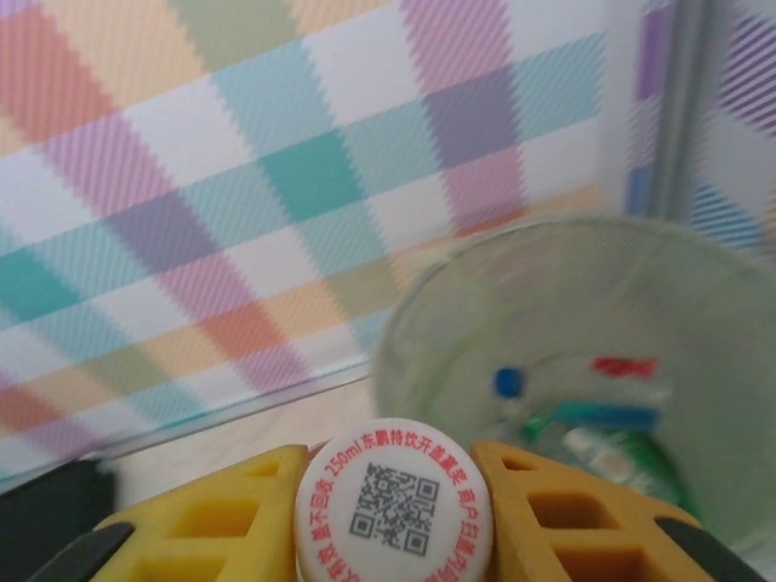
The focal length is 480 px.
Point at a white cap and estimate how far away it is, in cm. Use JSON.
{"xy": [394, 502], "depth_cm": 6.8}
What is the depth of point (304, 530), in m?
0.066
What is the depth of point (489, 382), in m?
0.483
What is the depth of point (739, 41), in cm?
41.7
